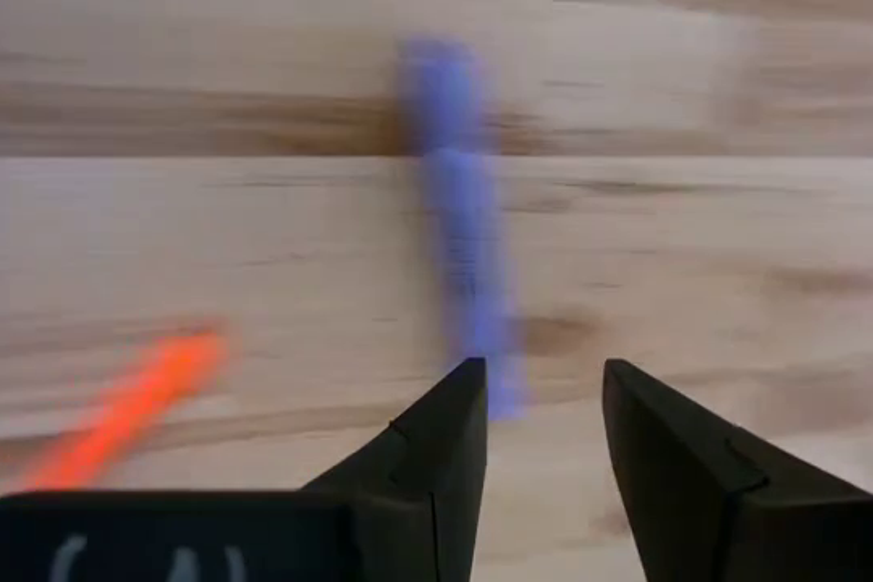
Q: sideways offset the orange marker at (122,404) vs gripper
A: 138 mm left.
Q: sideways offset the purple marker at (461,227) vs gripper
A: 25 mm left.
Q: would 200 mm of forward travel leave the gripper short of the purple marker at (461,227)
Write 1 for yes and 0 for no.
A: 0
